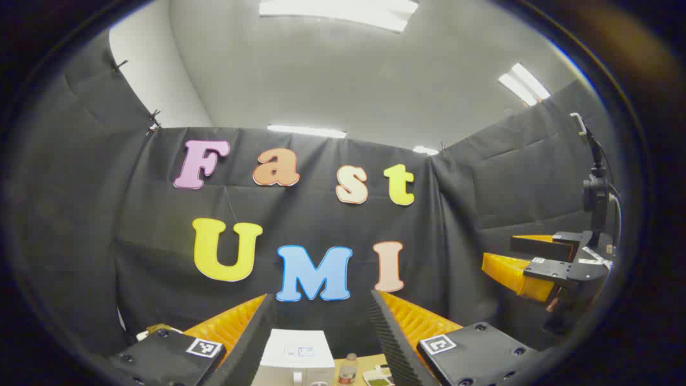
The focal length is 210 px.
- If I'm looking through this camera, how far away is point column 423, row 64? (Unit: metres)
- Looks like 1.84m.
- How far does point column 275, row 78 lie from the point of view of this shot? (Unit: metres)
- Its depth is about 2.33m.
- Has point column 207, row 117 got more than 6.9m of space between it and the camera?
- no
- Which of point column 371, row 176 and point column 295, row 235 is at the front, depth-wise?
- It's point column 295, row 235.
